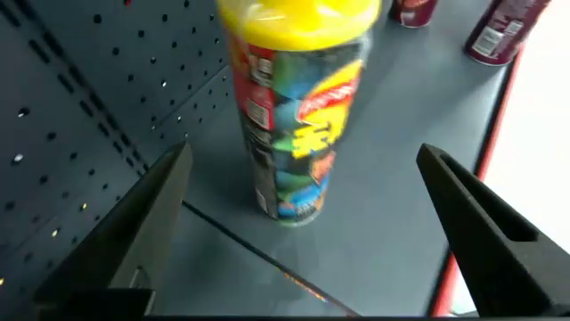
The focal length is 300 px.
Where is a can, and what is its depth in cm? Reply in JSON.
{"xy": [500, 34], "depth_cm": 38.5}
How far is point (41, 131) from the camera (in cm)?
20.4
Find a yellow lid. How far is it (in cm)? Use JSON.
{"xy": [280, 25], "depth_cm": 11.8}
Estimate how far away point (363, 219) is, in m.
0.29
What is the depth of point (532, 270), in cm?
7.0
